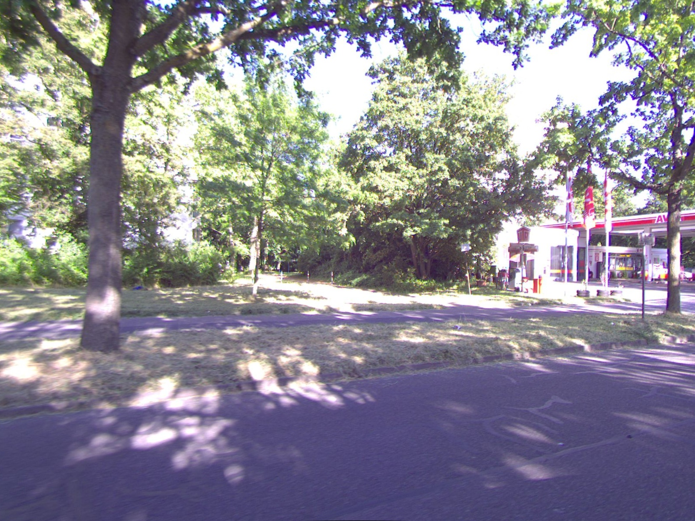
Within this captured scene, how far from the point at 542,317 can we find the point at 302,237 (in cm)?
816

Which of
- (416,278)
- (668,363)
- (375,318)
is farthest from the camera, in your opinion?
(416,278)

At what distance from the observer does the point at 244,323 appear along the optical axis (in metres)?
10.5

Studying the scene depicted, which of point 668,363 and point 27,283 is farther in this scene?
point 27,283

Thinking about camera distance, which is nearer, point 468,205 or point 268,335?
point 268,335

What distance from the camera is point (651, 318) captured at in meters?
11.4

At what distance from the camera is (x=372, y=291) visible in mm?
22036

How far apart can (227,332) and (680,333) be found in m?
11.0

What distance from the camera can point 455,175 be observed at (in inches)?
822

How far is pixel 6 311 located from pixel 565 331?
13516mm

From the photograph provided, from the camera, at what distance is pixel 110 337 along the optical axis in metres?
6.45

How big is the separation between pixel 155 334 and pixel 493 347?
21.0 ft

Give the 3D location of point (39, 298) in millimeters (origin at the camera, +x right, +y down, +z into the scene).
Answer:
(-9407, 1110, 13375)

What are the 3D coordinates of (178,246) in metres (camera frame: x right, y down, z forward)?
(-10.39, -0.79, 26.64)

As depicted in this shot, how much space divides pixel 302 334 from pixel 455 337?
3.04m

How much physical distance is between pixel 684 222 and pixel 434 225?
25677mm

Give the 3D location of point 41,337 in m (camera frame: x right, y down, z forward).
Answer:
(-5.28, 1.29, 7.54)

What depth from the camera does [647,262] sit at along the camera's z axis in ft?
119

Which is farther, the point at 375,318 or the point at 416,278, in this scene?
the point at 416,278

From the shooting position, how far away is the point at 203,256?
27622 mm

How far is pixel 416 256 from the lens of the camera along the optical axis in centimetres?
2653

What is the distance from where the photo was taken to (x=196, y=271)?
2737 centimetres

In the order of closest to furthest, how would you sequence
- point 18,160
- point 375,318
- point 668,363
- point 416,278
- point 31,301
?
1. point 668,363
2. point 375,318
3. point 31,301
4. point 18,160
5. point 416,278
